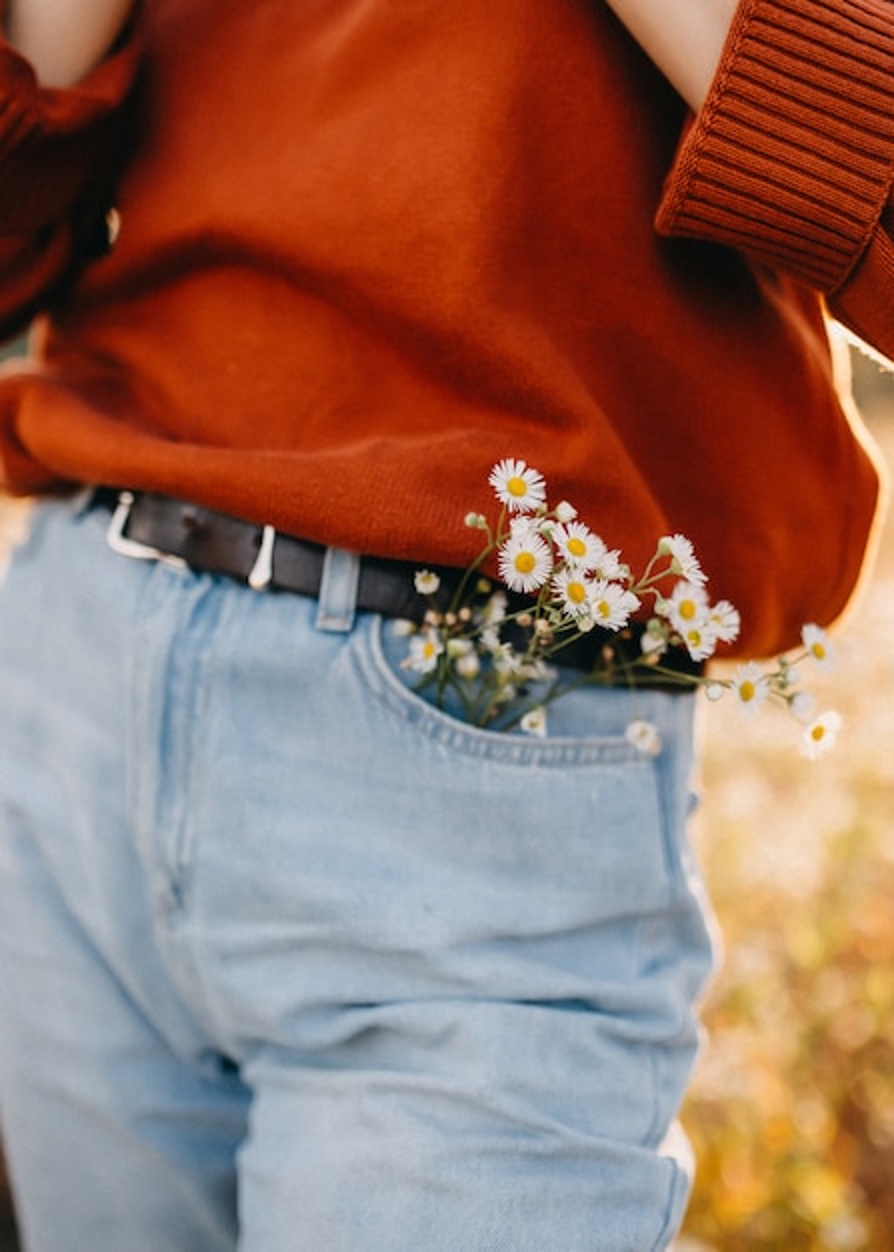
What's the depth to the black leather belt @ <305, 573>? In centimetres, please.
About 104.9 cm.
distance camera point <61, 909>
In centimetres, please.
About 116.1 cm.
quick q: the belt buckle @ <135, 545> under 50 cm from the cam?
Nope.
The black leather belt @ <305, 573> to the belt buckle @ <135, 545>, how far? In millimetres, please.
About 107 mm.
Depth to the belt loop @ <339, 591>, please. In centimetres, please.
About 103.7 cm.
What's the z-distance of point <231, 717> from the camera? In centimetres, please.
About 104.8 cm.
